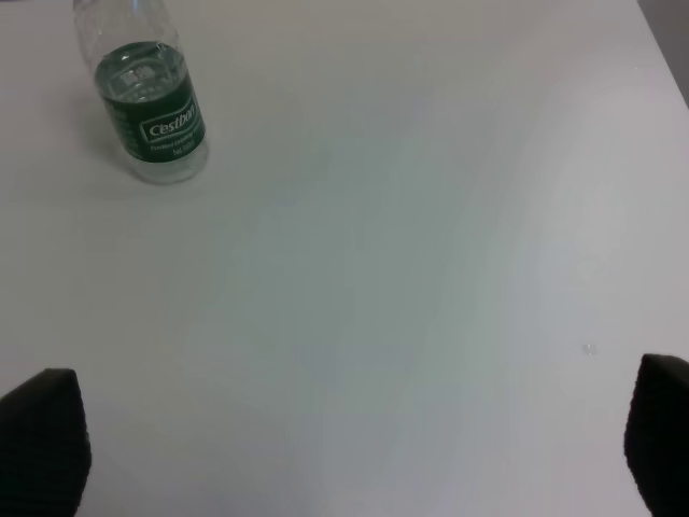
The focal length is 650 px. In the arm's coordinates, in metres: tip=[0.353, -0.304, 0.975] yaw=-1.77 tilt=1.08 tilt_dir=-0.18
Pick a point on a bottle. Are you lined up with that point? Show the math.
Bottle: pixel (145, 102)
Where the gripper would land if it went straight down: below the picture
Gap right in the picture: about -0.129 m
Gap up in the picture: about 0.282 m
Picture right, in the arm's axes = (cos(yaw), sin(yaw)) = (cos(-1.77), sin(-1.77)) = (-0.198, -0.980)
Picture up, in the arm's axes = (-sin(yaw), cos(yaw)) = (0.980, -0.198)
Move = gap right * picture right + gap up * picture up = -0.129 * (-0.198, -0.980) + 0.282 * (0.980, -0.198) = (0.302, 0.071) m
New position = tip + move = (0.353, -0.304) + (0.302, 0.071) = (0.655, -0.233) m
Length of the move = sqrt(0.302^2 + 0.071^2) = 0.310 m
Lined up (within 0.02 m)? 0.310 >= 0.02, so no
